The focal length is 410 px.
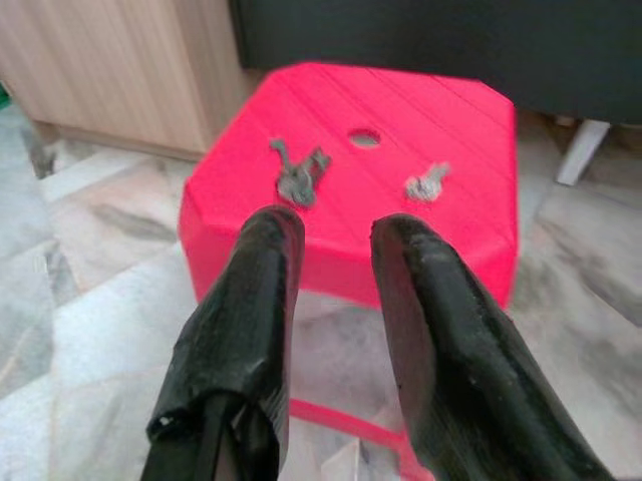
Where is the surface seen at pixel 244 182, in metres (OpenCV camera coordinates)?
(-0.064, -0.042, 0.335)

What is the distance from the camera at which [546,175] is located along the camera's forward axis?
960 millimetres

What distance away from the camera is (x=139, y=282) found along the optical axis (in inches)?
31.46

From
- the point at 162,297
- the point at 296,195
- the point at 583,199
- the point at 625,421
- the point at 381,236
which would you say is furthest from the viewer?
the point at 583,199

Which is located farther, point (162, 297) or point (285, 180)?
point (162, 297)

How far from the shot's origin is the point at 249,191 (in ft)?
1.078

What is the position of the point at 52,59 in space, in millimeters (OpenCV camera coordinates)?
(-568, -367, 856)

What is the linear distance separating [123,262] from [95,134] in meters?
0.390

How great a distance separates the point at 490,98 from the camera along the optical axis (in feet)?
1.321

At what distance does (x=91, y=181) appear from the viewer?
0.985m

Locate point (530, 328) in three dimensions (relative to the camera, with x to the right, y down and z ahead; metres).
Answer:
(0.370, 0.169, 0.716)

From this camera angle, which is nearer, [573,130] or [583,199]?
[583,199]

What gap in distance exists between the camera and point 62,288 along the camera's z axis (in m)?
0.798

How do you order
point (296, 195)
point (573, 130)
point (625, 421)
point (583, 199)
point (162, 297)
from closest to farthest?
1. point (296, 195)
2. point (625, 421)
3. point (162, 297)
4. point (583, 199)
5. point (573, 130)

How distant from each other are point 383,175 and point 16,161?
1119 mm

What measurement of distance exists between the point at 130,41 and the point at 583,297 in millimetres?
967

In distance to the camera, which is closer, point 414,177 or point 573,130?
point 414,177

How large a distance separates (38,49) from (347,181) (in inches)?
34.43

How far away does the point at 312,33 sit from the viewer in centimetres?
80.2

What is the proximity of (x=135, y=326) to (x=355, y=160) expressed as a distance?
587 millimetres

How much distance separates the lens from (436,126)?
37.5cm

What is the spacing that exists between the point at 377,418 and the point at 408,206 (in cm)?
43.9

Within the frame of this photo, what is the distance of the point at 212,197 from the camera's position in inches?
12.85
